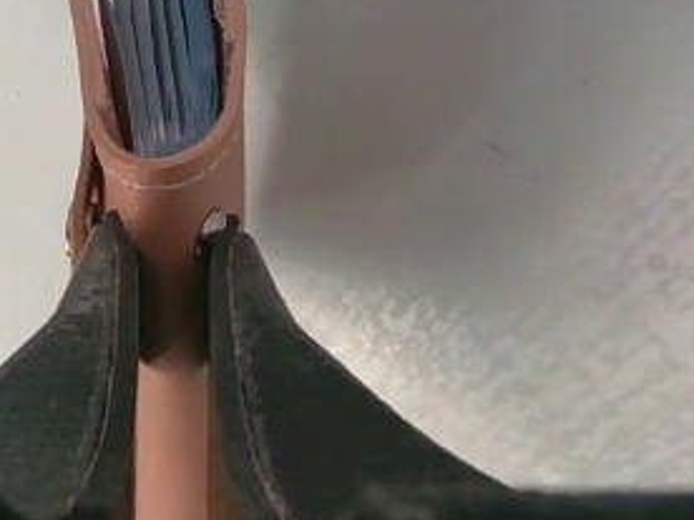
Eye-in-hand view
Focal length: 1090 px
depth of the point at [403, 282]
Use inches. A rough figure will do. ~9 inches.
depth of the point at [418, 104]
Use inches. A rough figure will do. ~8 inches.
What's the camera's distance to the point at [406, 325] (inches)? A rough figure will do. ~9 inches.
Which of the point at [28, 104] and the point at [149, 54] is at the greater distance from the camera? The point at [28, 104].
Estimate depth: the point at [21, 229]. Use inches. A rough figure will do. ~12 inches.
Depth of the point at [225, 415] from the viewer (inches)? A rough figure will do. ~3 inches.
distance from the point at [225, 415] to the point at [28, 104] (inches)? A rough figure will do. ~9 inches.
